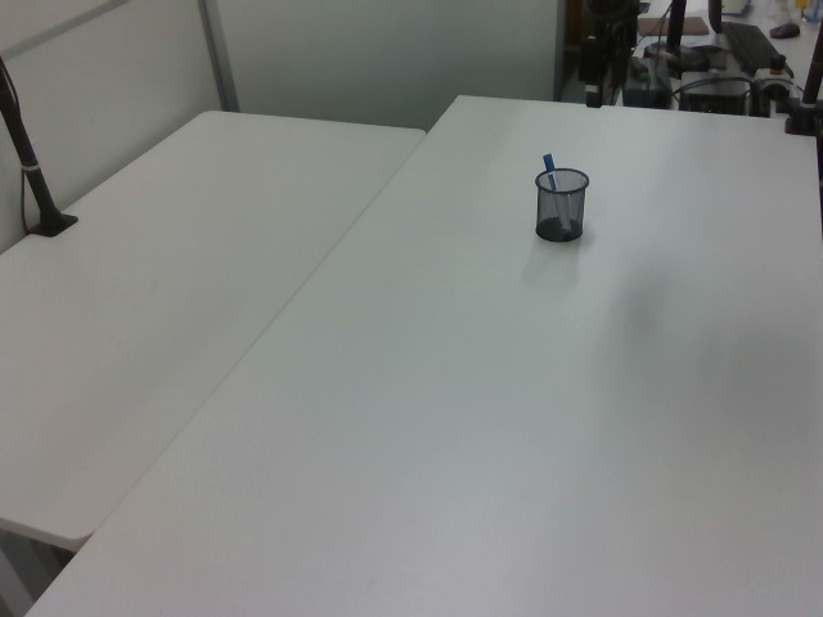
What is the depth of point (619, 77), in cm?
115.1
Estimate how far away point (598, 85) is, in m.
1.07
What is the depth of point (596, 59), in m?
1.03
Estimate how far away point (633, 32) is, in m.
1.12
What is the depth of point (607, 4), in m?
1.02
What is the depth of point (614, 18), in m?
1.03
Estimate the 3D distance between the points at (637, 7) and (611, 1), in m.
0.04
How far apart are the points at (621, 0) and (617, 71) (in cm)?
14.5
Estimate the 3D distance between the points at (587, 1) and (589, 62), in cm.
8.0
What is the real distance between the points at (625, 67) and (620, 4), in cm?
13.4
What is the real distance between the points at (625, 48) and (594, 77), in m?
0.10
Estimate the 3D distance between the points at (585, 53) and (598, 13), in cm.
5.3
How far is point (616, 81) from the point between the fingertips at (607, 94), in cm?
4.3
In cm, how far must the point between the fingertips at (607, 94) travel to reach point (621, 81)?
4.3
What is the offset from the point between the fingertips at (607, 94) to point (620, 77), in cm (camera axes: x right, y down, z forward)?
2.4, -3.0, 2.1
